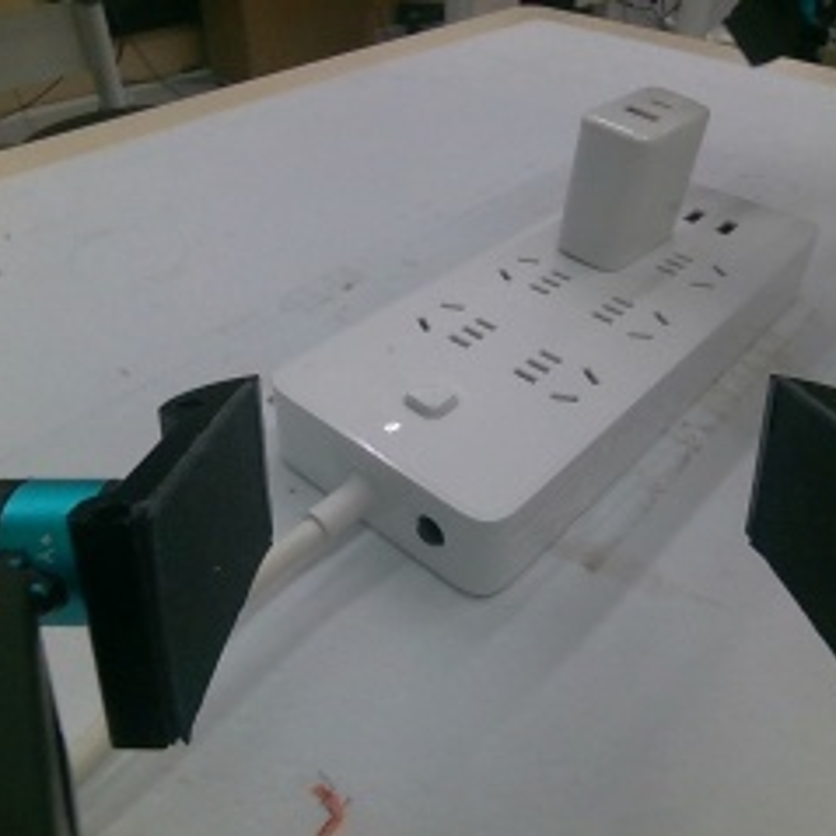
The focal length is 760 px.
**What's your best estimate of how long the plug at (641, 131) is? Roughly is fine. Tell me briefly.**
The maximum extent of the plug at (641, 131) is roughly 6 centimeters.

